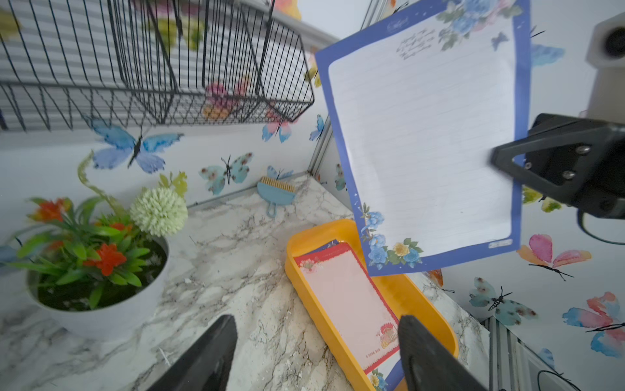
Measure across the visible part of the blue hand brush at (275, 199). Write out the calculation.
Actual size ≈ 9.3 cm
Edge pixels: (258, 193), (289, 204)
Size in the image = sqrt((289 - 258)^2 + (204 - 193)^2) = 33 px
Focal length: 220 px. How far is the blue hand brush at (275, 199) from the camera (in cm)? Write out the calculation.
Depth = focal length * actual size / size in the image = 220 * 9.3 / 33 = 62.0 cm
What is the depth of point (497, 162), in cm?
18.9
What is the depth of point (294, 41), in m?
0.47
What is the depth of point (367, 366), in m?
0.40
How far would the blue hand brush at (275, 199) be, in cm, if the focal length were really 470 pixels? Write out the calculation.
Depth = focal length * actual size / size in the image = 470 * 9.3 / 33 = 132.5 cm
